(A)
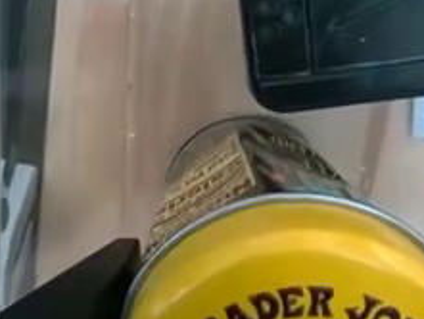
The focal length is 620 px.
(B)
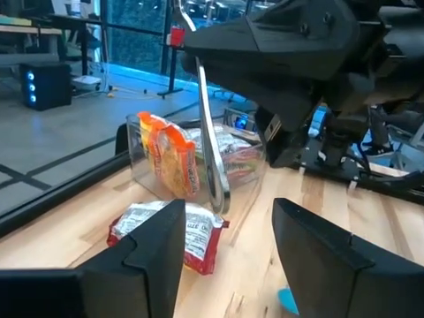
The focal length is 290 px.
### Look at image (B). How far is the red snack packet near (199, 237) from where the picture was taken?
The depth is 0.303 meters.

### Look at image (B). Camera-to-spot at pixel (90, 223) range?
The spot at pixel (90, 223) sits about 0.380 meters away.

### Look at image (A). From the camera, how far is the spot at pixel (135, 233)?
The depth is 0.198 meters.

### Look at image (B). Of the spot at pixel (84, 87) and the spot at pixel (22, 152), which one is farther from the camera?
The spot at pixel (84, 87) is the farther one.

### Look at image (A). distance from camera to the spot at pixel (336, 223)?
About 0.072 meters.

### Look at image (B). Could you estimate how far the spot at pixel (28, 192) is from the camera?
Somewhere near 1.817 meters.

